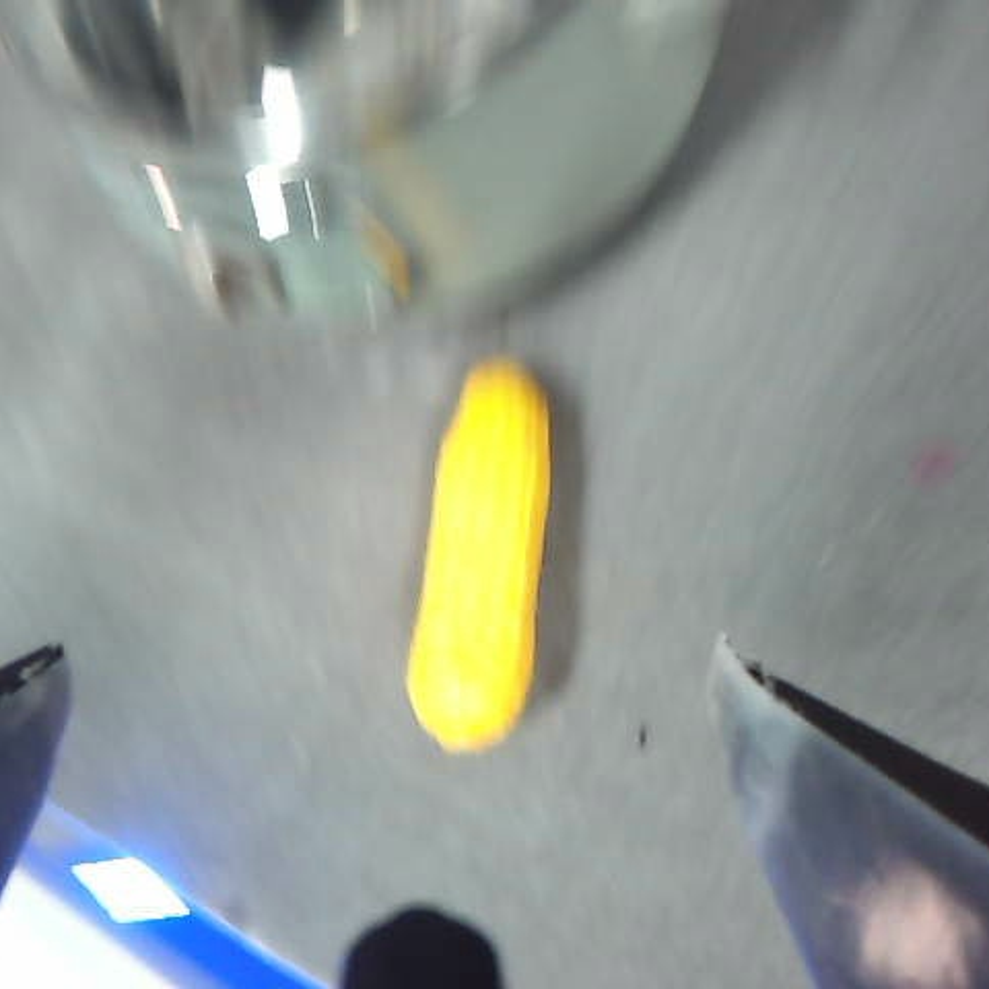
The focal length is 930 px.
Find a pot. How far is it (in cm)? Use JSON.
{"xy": [373, 124], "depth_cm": 25.0}
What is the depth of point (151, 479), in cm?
40.2
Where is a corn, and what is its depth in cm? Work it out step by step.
Pixel: (483, 551)
Edge pixels: (458, 753), (514, 361)
Apparent span = √((514 - 458)² + (753 - 361)²) = 396 px
Actual span ≈ 14.2 cm
Depth = focal length · actual span / apparent span = 930 · 14.2 / 396 = 33.3 cm
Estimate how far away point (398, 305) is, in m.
0.331
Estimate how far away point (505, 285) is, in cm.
33.8
